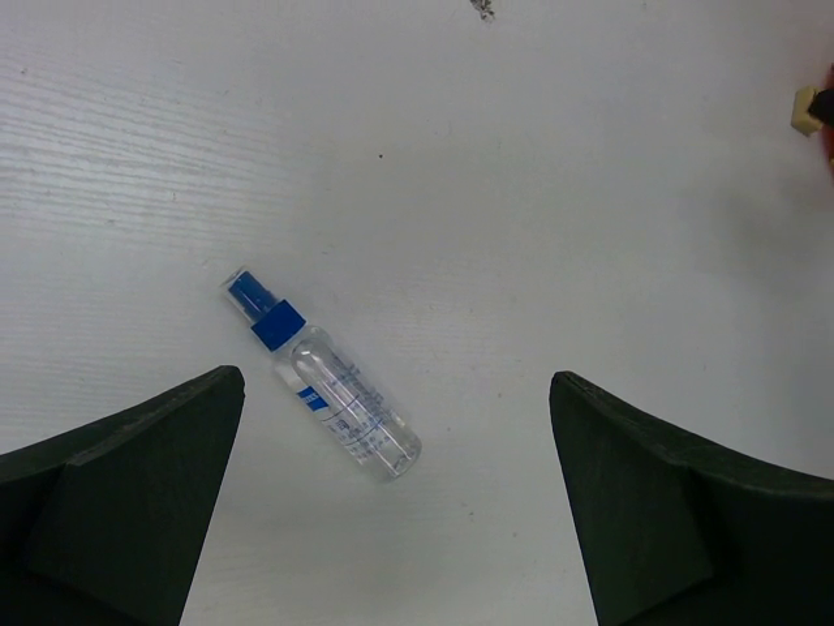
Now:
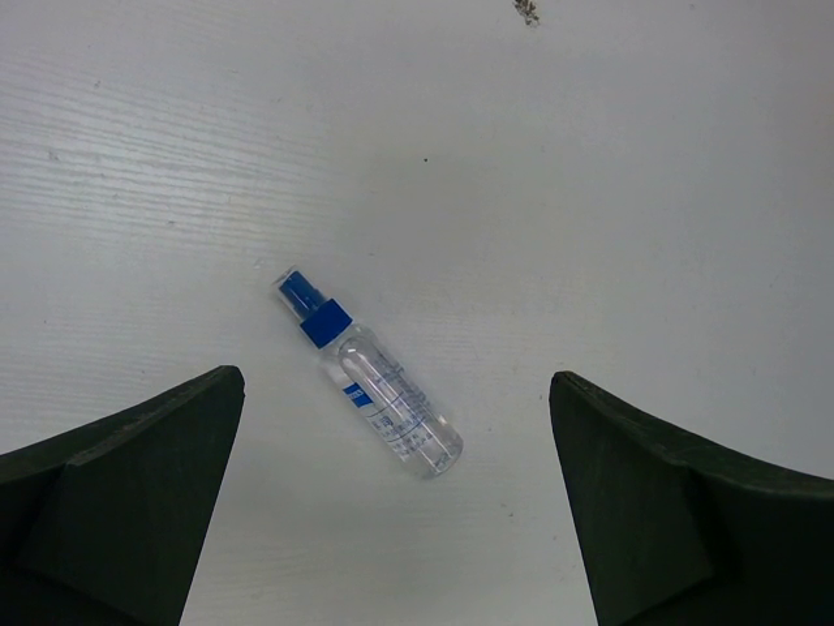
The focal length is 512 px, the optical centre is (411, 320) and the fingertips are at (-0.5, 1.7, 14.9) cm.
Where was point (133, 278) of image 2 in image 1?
[69, 280]
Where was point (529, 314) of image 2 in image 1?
[487, 313]
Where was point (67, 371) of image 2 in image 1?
out of view
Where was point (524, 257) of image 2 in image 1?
[482, 255]
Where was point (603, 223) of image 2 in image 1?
[560, 221]
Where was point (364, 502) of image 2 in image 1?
[321, 507]
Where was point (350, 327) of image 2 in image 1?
[304, 329]
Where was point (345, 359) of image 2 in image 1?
[299, 362]
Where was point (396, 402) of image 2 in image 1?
[353, 404]
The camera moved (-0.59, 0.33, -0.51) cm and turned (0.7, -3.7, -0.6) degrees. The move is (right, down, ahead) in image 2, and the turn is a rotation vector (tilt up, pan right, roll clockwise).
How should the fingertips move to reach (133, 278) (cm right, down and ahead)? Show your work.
In image 1: (69, 280)
Lens distortion: small, but the point shifts too little to triangulate reliably
Depth: about 24.5 cm
Right of the camera: about -13.5 cm
Down from the camera: about -2.1 cm
From the fingertips = (right, down, depth) - fingertips = (-13.5, -2.1, 24.5) - (-0.5, 1.7, 14.9) = (-13.0, -3.8, 9.6) cm
Between the fingers? no
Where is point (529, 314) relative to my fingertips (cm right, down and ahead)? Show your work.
In image 1: (487, 313)
Lens distortion: small
Corrected for the turn = (487, 313) rotated by (-0.7, 3.7, 0.6) degrees = (521, 320)
Disparity in x = 521 - 529 = -8 px, too small to triangulate
Depth: about 31.3 cm
Right of the camera = (x - centre x) * depth / focal length = (529 - 411) * 31.3 / 512 = 7.2 cm
Down from the camera = (y - centre y) * depth / focal length = (314 - 320) * 31.3 / 512 = -0.4 cm
From the fingertips = (right, down, depth) - fingertips = (7.2, -0.4, 31.3) - (-0.5, 1.7, 14.9) = (7.7, -2.1, 16.4) cm
Between the fingers? no
